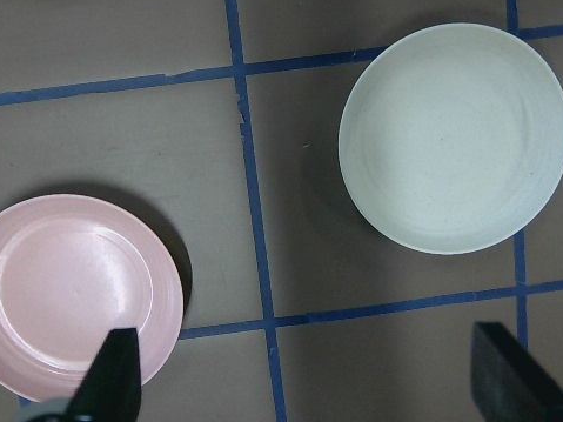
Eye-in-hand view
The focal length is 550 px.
Across and up/down, how far is the white plate seen at (456,121) from where the TCP is pointing in cm? A rough figure will do. Answer in JSON. Count right and down as positive. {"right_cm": 16, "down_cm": -4}
Robot self-check: advance 44 cm in gripper direction; still short of the pink plate seen at (61,269)? Answer in JSON. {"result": false}
Is the pink plate seen at (61,269) left or right of the gripper, and by how much in cm? A rough figure will do. Answer in JSON. Positive means right. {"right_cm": -20}
In the approach direction, what's the distance between the fingertips and the white plate seen at (456,121) in cm? A rough figure will do. Answer in JSON. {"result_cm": 33}
